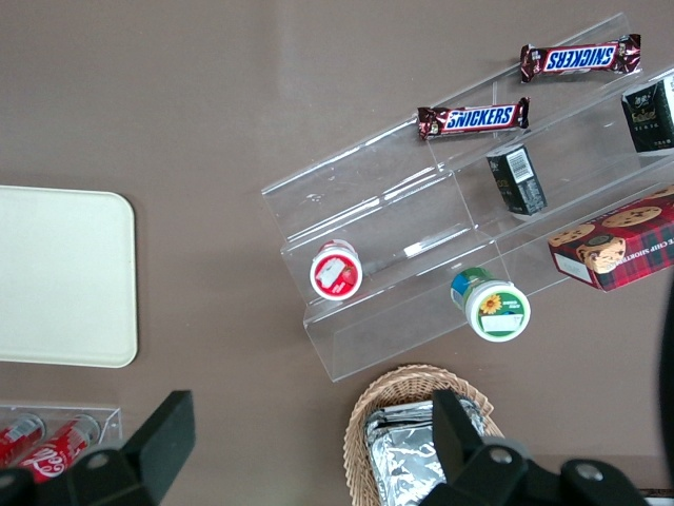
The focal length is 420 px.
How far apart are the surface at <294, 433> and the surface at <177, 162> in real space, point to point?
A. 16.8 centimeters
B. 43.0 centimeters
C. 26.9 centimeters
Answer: B. 43.0 centimeters
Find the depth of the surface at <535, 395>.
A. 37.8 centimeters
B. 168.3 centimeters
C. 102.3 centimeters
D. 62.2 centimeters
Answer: D. 62.2 centimeters
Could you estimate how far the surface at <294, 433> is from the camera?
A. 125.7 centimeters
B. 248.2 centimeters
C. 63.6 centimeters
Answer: C. 63.6 centimeters
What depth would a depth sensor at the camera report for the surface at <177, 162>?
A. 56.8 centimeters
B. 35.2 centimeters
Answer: A. 56.8 centimeters
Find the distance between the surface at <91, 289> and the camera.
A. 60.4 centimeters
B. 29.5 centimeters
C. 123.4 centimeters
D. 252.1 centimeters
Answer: A. 60.4 centimeters
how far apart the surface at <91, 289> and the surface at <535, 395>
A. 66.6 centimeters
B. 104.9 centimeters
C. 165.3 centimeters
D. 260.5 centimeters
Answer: A. 66.6 centimeters
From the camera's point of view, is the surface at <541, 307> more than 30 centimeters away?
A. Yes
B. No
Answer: A. Yes
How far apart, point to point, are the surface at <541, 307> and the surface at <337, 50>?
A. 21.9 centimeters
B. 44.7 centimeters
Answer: B. 44.7 centimeters
